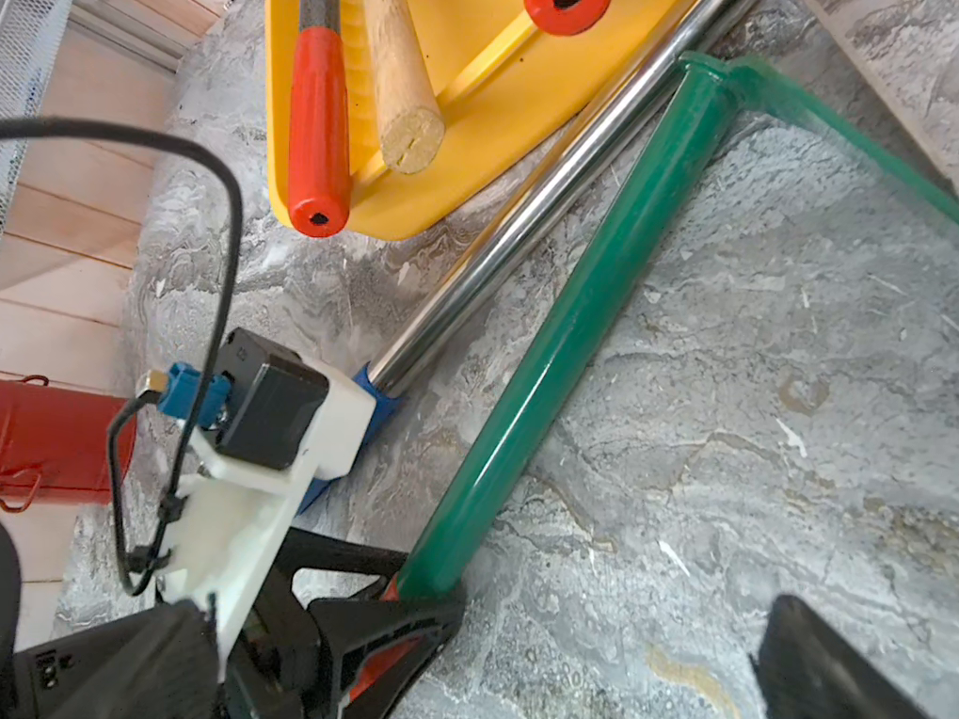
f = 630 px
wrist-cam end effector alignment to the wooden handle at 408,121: 0.031 m to the left / 0.033 m up
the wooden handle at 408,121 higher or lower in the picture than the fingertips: higher
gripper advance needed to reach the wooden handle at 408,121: 0.162 m
